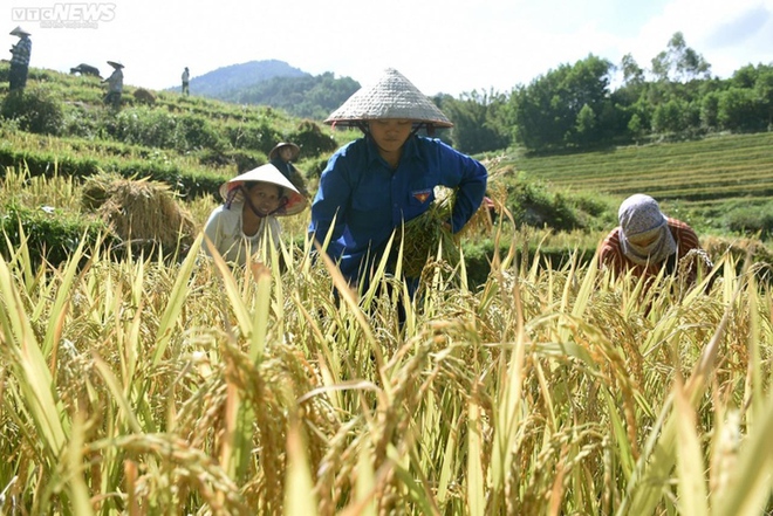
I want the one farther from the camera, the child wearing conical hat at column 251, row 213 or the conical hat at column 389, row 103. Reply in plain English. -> The child wearing conical hat is further.
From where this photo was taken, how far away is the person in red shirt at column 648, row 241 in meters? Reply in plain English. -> Looks like 3.72 m.
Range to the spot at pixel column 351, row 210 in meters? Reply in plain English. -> Somewhere near 3.30 m.
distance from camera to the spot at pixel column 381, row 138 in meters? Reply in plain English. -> Somewhere near 3.28 m.
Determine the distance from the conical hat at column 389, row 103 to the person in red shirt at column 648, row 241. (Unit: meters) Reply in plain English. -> That's roughly 1.25 m.
